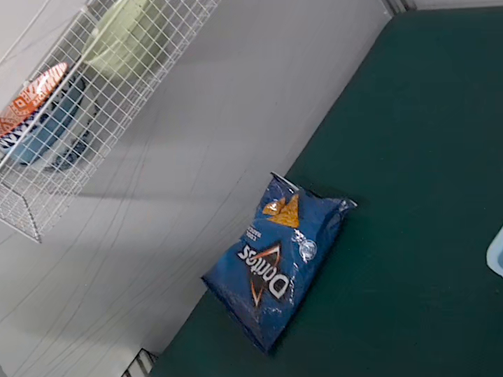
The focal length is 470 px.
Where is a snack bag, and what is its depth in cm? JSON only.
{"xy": [259, 276], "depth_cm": 67.0}
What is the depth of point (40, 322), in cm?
73.6
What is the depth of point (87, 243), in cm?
73.3
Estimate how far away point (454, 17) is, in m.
0.744
